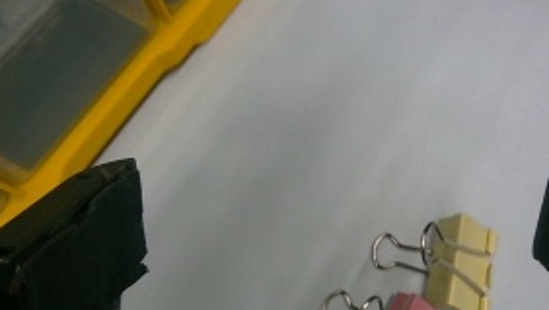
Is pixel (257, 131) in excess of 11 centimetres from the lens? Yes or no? yes
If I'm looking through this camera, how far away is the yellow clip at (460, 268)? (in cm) 18.1 centimetres
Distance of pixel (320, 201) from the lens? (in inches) 8.7 inches
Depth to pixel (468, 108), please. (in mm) 231 millimetres
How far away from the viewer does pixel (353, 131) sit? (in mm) 234 millimetres
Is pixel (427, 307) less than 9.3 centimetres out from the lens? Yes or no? no
